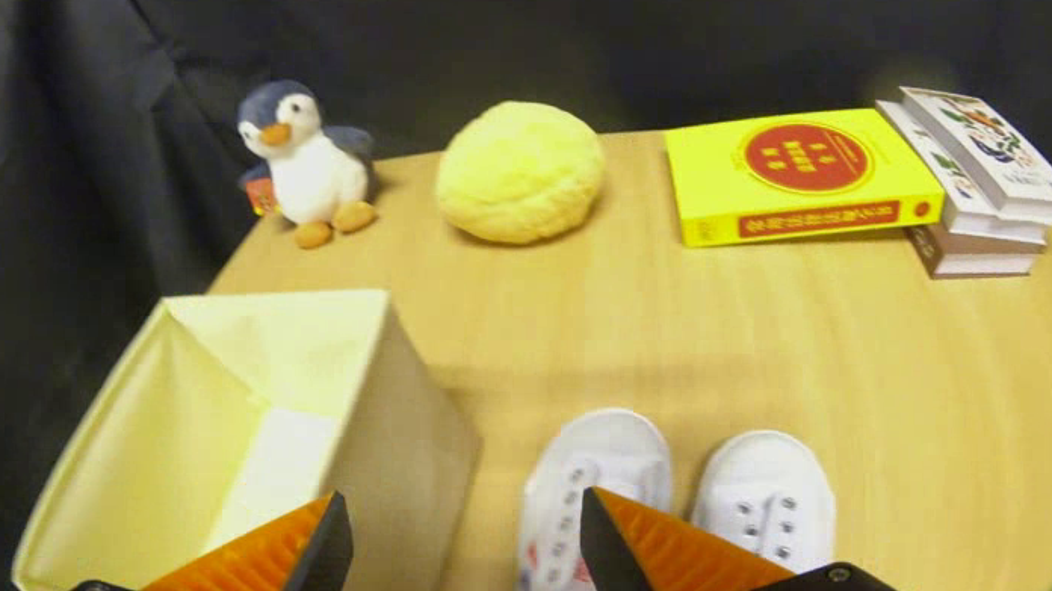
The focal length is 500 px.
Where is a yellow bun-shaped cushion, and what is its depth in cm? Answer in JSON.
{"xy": [517, 183], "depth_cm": 40.8}
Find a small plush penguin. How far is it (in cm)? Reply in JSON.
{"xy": [315, 153], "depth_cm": 52.2}
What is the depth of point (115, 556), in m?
0.228
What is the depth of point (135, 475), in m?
0.265
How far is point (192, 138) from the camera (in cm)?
83.8
